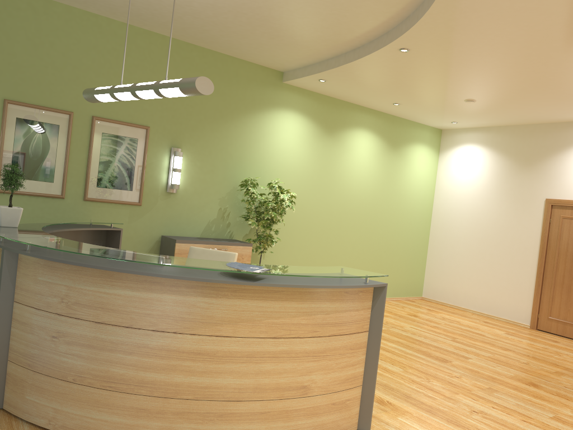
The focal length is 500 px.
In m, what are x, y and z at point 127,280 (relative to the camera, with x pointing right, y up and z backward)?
(-0.94, -0.39, -2.93)

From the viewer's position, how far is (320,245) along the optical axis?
8.09m

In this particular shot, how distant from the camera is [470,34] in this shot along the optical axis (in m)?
4.72

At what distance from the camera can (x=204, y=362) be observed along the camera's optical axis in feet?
9.67

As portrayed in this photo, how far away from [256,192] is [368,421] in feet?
12.6

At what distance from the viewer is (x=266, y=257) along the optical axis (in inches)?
294

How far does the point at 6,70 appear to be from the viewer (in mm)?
5266

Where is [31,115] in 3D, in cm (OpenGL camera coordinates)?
(-280, 110, -544)

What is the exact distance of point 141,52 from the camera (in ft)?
20.0

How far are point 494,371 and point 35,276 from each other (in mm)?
4675

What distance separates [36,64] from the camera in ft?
17.8

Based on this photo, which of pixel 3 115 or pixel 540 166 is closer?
pixel 3 115

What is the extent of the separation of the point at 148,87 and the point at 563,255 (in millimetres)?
6881

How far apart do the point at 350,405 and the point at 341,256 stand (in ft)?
16.4

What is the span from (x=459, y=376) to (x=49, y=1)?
594 centimetres

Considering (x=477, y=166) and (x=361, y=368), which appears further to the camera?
(x=477, y=166)

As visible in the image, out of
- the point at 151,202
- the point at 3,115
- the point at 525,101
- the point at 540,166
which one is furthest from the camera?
the point at 540,166

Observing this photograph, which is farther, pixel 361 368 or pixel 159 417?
pixel 361 368

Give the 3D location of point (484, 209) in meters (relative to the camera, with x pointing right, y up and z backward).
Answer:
(3.54, 0.10, -8.86)

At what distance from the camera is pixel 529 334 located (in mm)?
7574

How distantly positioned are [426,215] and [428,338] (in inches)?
140

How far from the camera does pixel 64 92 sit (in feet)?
18.4

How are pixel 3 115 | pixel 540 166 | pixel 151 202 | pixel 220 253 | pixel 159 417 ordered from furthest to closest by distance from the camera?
1. pixel 540 166
2. pixel 151 202
3. pixel 3 115
4. pixel 220 253
5. pixel 159 417
